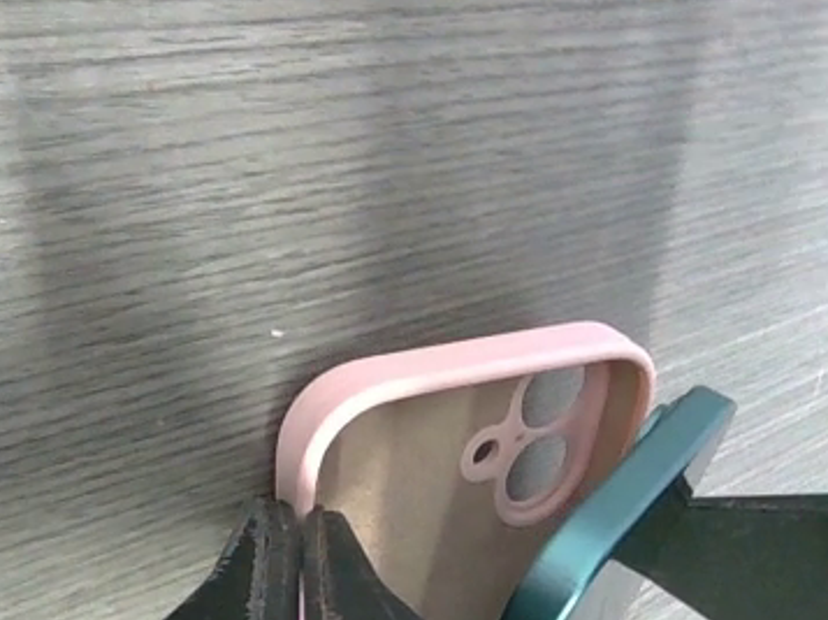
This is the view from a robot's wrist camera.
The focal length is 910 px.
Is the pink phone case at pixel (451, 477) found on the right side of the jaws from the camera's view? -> Yes.
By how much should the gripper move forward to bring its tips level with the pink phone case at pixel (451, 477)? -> 0.02 meters.
